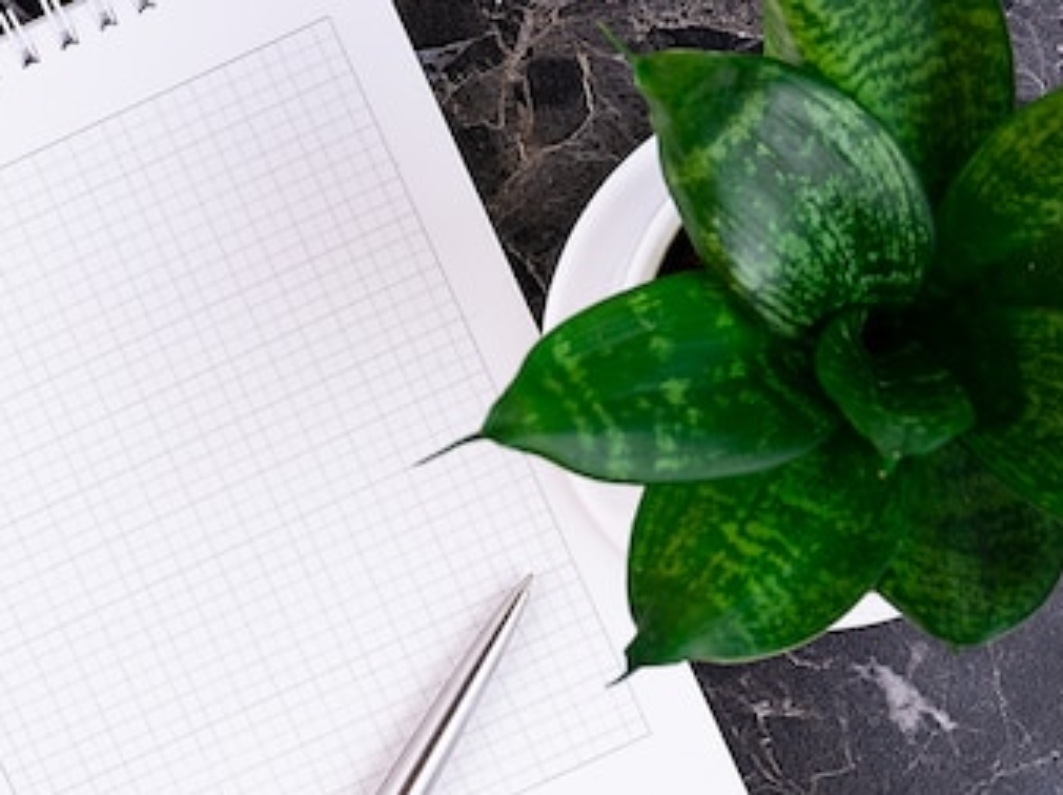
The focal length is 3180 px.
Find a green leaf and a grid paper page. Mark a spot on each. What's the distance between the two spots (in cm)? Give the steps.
Green leaf: pixel (663, 389), depth ≈ 54.2 cm
Grid paper page: pixel (203, 490), depth ≈ 69.0 cm
Gap across the image ≈ 7.9 cm
Depth gap = 69.0 - 54.2 = 14.8 cm
Distance = sqrt(gap across the image^2 + depth gap^2) = sqrt(7.9^2 + 14.8^2) = 16.8 cm
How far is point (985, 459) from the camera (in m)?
0.552
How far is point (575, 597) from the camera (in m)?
0.692
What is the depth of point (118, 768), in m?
0.690
